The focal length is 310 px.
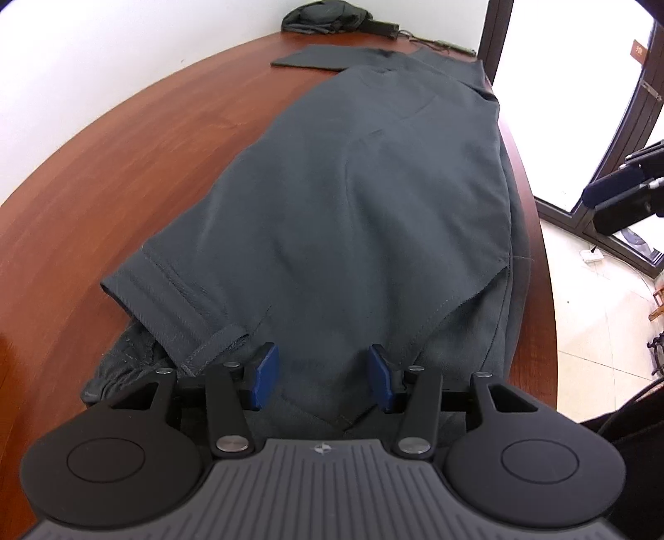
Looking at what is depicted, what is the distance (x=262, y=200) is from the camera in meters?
0.20

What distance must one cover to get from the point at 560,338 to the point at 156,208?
4.100 ft

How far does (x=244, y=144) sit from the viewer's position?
316 mm

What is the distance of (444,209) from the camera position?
21.3 cm

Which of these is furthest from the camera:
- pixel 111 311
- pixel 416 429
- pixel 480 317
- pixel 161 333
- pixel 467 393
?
pixel 111 311

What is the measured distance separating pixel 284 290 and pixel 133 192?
0.22 meters

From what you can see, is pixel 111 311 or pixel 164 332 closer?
pixel 164 332

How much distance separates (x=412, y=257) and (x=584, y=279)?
4.695 feet

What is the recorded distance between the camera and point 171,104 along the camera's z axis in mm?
414

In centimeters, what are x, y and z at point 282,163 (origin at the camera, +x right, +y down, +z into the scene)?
(-3.3, -9.2, 22.6)

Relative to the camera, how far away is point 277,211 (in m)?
0.20

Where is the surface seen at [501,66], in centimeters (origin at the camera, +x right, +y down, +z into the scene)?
(71.4, -87.6, 87.4)

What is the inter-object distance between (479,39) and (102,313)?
1505mm

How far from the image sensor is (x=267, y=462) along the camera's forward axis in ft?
0.19

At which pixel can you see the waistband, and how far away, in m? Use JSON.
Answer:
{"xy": [174, 299], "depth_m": 0.153}

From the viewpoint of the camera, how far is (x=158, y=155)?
12.23 inches

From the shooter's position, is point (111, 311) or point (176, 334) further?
point (111, 311)

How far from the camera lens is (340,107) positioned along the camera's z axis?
29.3 centimetres

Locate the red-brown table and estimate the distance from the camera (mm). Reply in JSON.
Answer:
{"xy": [124, 157], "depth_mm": 313}
